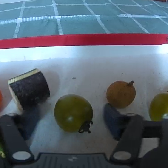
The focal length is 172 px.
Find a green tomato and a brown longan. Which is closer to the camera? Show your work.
Green tomato: at (73, 116), depth ≈ 13.3 cm
Brown longan: at (120, 94), depth ≈ 16.4 cm
Compare the depths: 13.3 < 16.4
Answer: green tomato
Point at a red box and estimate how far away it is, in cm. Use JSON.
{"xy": [76, 39], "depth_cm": 23.8}
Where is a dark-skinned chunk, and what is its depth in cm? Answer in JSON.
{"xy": [29, 91], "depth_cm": 15.0}
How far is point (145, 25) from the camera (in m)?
0.361
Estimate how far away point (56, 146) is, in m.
0.138
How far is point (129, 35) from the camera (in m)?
0.242
